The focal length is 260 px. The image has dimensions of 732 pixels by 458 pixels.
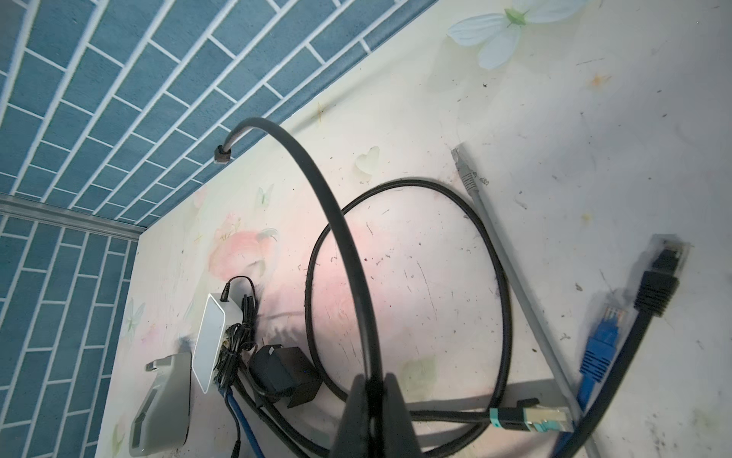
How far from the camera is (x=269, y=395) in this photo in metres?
0.26

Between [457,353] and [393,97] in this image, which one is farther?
[393,97]

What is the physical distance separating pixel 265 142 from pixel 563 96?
0.42 metres

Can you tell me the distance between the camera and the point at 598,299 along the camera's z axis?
16.7 centimetres

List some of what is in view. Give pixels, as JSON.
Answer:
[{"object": "black cable", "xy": [345, 237]}]

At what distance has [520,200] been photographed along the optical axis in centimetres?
20.6

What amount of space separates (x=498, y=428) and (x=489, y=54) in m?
0.30

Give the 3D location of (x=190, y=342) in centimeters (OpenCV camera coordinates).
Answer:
(-30.2, 15.8, 42.5)

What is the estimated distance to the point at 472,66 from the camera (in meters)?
0.26

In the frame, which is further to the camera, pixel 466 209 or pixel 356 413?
pixel 466 209

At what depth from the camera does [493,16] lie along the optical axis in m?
0.26

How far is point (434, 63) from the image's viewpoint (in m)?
0.28

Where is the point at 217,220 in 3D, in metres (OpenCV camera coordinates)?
(-0.286, -0.033, 0.474)

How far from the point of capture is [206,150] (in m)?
0.51

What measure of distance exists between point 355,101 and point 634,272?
0.32 meters

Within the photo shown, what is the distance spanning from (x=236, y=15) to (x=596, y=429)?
1.641 feet

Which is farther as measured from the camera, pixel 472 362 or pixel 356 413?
pixel 472 362

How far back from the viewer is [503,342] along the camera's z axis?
0.19 metres
